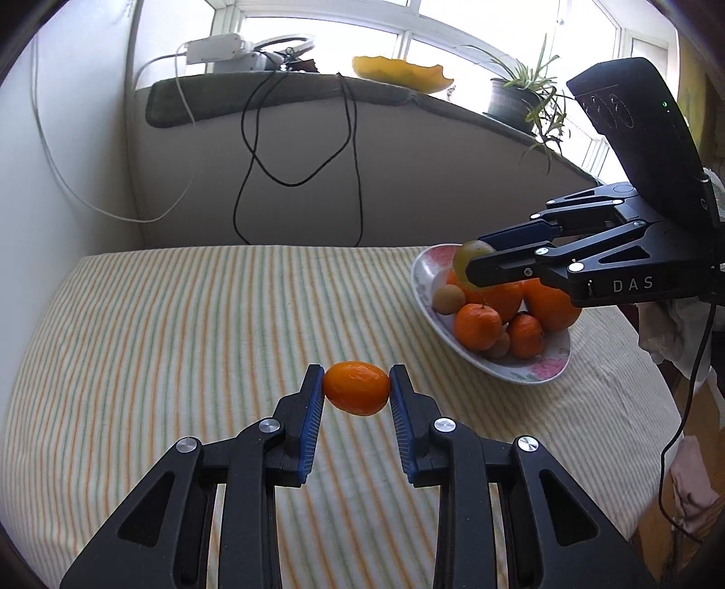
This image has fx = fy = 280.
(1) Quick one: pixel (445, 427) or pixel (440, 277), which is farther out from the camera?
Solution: Pixel (440, 277).
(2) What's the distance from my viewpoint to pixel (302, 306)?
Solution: 228 mm.
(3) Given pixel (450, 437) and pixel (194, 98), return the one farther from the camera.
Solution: Pixel (194, 98).
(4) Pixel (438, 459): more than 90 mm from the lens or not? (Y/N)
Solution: N.
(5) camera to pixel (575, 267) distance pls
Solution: 87 mm.
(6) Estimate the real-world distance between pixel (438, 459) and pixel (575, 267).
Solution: 90 mm.
